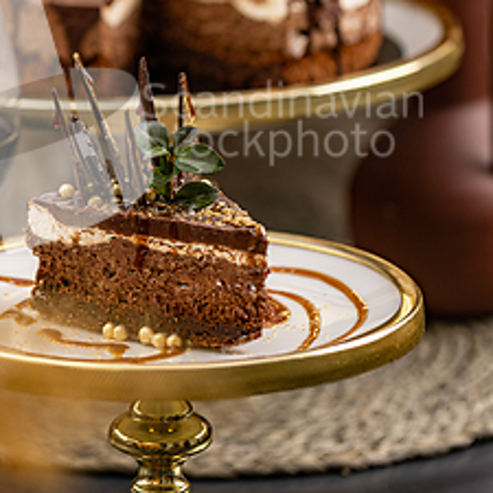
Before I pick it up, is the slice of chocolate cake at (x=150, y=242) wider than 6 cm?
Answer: Yes.
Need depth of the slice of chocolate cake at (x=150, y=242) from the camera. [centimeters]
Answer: About 77.5 cm.
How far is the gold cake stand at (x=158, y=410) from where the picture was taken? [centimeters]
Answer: Roughly 80.0 cm from the viewpoint.
